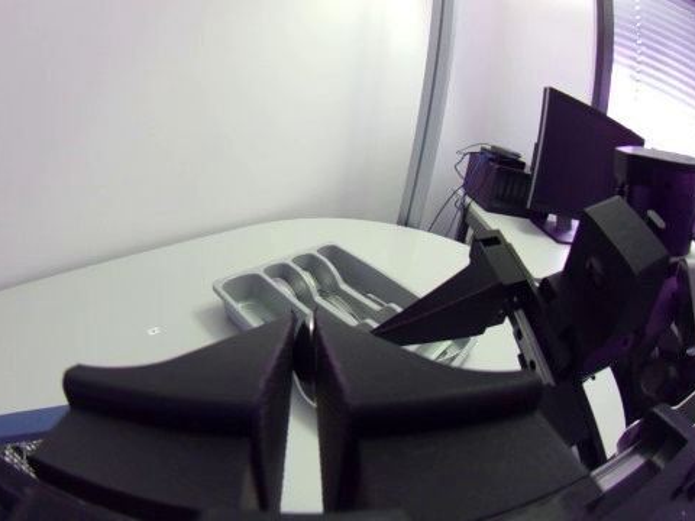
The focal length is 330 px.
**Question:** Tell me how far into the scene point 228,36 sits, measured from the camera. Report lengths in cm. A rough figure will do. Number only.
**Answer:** 56

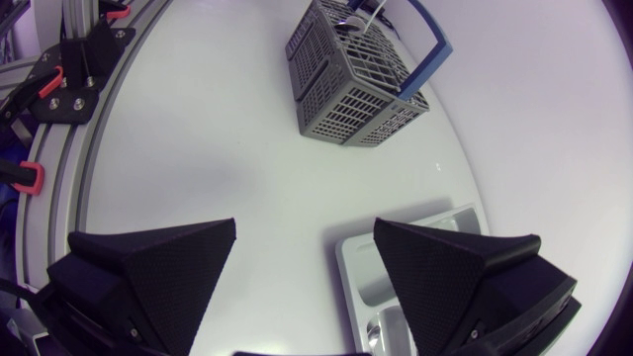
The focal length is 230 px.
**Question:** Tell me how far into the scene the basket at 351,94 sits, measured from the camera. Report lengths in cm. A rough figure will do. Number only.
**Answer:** 23

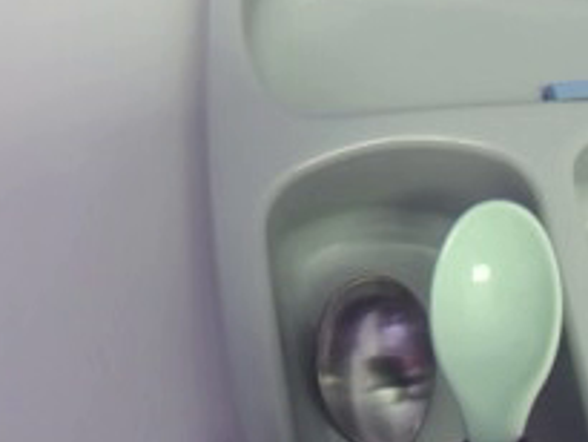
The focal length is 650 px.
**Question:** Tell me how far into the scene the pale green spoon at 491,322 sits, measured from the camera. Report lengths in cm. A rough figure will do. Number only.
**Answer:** 10

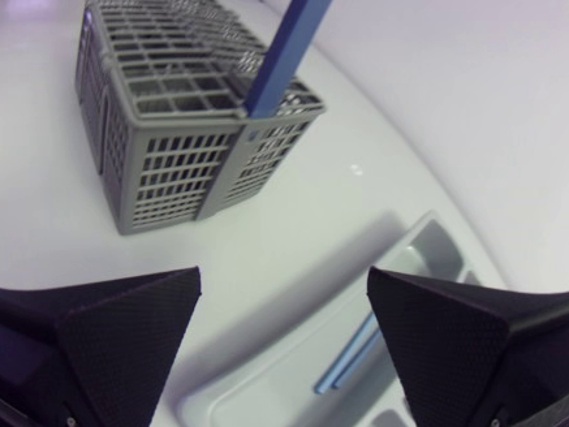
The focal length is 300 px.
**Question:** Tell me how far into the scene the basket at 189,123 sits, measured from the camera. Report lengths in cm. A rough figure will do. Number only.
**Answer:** 14

